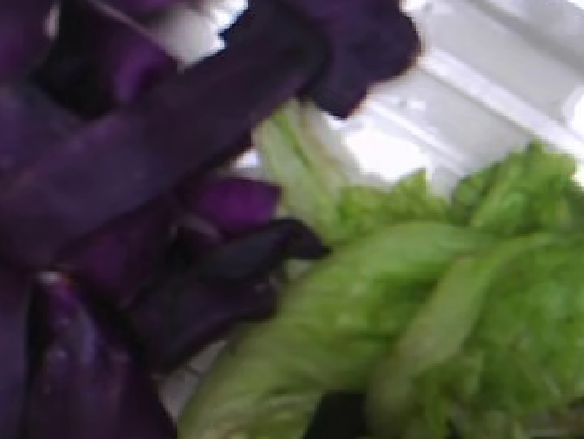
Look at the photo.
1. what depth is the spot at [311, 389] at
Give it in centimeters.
About 12.4 cm
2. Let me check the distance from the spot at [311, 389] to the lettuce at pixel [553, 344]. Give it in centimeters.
About 3.6 cm
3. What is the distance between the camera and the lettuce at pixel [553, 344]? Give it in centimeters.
About 11.0 cm
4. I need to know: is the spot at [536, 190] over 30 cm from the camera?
No
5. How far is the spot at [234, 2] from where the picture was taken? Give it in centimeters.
About 13.1 cm
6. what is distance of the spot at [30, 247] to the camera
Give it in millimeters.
About 130 mm
